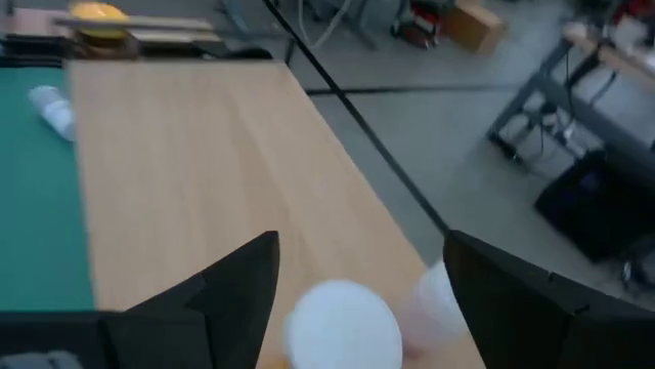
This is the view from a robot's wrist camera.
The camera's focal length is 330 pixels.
The fingertips will meet the white bottle at column 48, row 101 after a gripper-frame move of 33.2cm to the left, 1.5cm up and 29.1cm forward.
